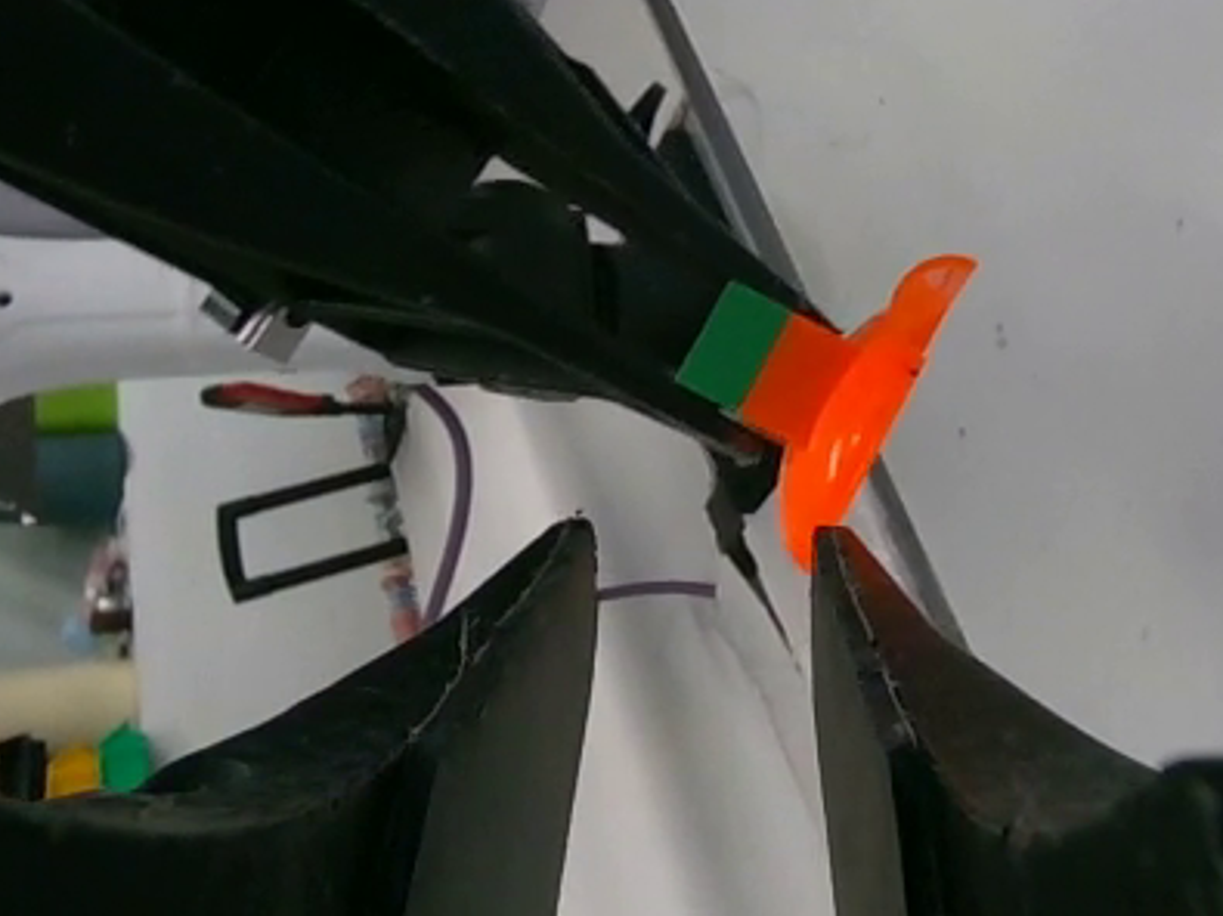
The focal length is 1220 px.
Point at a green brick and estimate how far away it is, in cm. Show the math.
Position in the image: (741, 326)
Opposite edges: (705, 395), (760, 298)
Span in pixels = √((760 - 705)² + (395 - 298)²) = 112 px
Actual span ≈ 1.5 cm
Depth = focal length × actual span / span in pixels = 1220 × 1.5 / 112 = 16.3 cm
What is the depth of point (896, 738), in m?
0.083
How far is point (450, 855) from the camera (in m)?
0.087
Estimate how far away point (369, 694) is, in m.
0.091
